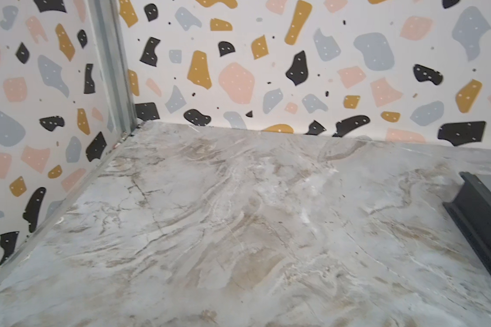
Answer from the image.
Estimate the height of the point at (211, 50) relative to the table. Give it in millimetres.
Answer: 96 millimetres
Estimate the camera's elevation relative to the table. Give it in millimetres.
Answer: 207 millimetres
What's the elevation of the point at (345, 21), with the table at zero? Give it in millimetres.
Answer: 132 millimetres
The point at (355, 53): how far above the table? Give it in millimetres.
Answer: 95 millimetres
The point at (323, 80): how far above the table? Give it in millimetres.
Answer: 62 millimetres
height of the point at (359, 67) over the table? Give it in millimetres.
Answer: 80 millimetres
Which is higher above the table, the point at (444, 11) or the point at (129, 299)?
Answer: the point at (444, 11)
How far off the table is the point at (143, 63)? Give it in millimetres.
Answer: 76 millimetres
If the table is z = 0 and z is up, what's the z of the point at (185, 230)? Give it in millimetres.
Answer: 0 millimetres
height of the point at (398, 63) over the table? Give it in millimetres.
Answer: 85 millimetres
